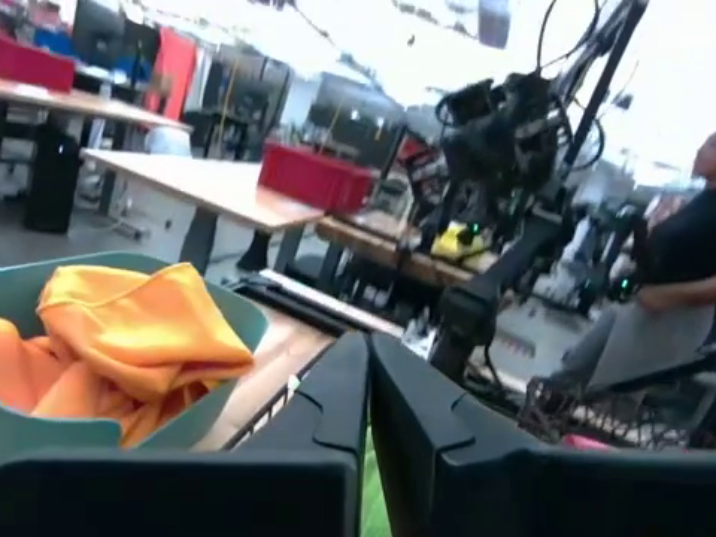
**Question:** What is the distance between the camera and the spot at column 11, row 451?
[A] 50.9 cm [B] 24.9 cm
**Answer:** [B] 24.9 cm

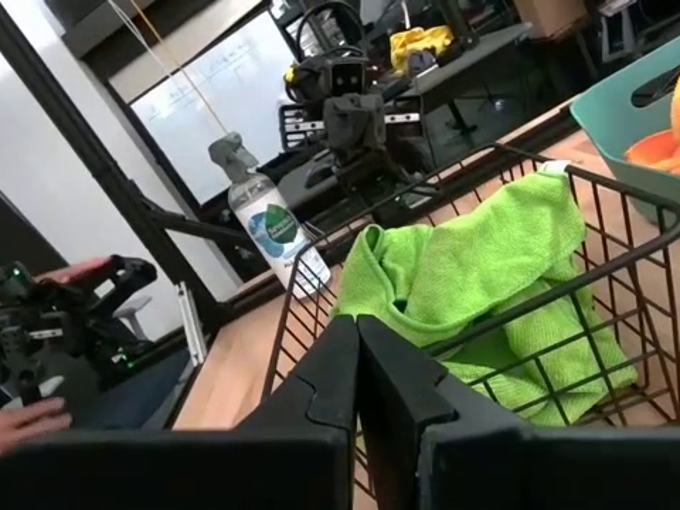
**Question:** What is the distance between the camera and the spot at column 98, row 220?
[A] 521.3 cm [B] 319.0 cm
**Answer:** [B] 319.0 cm

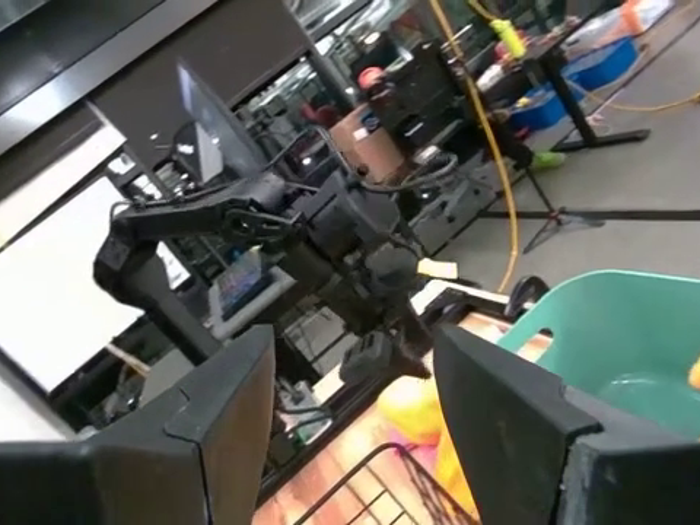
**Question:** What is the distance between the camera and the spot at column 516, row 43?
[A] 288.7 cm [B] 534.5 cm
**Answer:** [A] 288.7 cm

